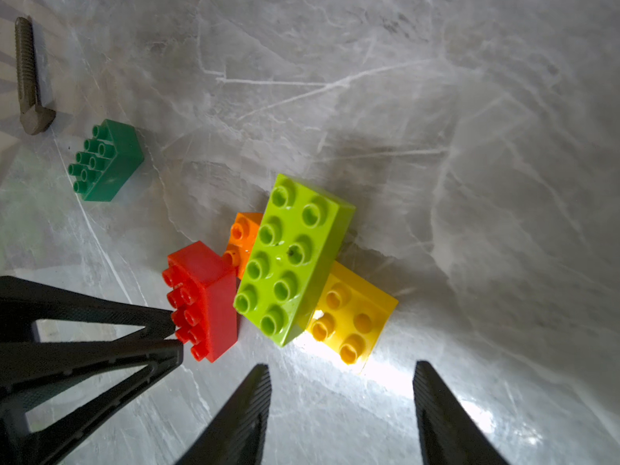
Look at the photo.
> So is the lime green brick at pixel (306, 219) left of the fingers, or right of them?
Left.
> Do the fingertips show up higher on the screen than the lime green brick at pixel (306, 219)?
No.
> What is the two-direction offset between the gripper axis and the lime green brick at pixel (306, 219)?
Left: 1.2 centimeters, then up: 4.4 centimeters.
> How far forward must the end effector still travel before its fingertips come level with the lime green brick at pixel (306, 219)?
3.4 centimeters.
